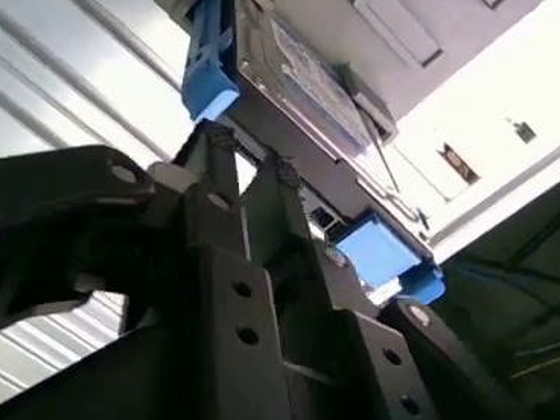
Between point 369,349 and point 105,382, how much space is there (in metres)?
0.04

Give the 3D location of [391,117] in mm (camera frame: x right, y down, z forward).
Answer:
(59, -49, 333)

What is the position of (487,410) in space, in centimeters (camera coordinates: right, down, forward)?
(3.4, 3.3, 10.4)

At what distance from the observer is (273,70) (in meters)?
0.21

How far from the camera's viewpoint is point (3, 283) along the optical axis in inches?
3.62

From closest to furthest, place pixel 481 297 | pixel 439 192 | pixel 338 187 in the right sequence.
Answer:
pixel 338 187 → pixel 439 192 → pixel 481 297

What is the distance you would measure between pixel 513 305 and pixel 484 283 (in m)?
0.10

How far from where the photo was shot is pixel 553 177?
39.6 cm

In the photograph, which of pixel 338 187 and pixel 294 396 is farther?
pixel 338 187

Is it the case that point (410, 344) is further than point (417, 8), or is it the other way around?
point (417, 8)

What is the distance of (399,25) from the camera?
0.32 metres

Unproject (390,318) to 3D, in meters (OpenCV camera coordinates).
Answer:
(0.020, 0.020, 0.117)

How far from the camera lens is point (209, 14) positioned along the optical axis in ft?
0.82

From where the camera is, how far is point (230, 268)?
94 millimetres

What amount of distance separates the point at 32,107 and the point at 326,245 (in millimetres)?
274

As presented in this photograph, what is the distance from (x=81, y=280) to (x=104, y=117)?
0.878 feet

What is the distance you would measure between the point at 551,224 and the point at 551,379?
0.50 m

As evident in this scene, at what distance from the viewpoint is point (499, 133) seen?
37.8 centimetres

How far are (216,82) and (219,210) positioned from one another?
0.238ft

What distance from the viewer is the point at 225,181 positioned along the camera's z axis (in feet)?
0.42

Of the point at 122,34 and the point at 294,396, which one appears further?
the point at 122,34

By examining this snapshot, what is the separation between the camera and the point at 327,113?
0.23 metres

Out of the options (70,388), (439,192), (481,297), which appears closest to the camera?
(70,388)
